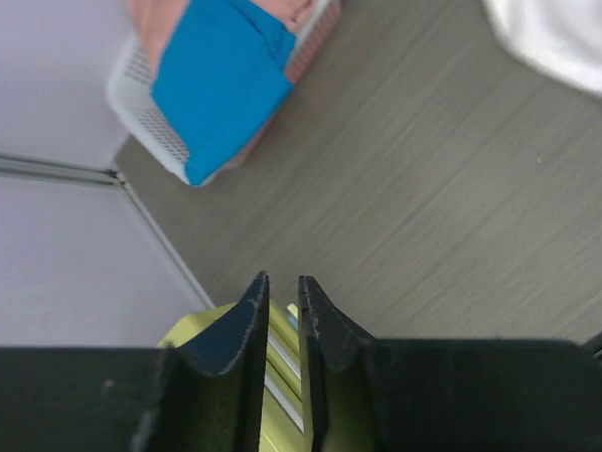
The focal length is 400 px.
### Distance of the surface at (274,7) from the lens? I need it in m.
around 0.495 m

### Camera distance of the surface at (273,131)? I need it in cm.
around 59.8 cm

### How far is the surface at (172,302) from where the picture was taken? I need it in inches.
around 26.1 in

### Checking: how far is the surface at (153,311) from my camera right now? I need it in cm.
around 62.2 cm

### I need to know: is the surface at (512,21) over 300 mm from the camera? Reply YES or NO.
YES

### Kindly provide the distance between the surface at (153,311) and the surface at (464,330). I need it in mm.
around 456 mm

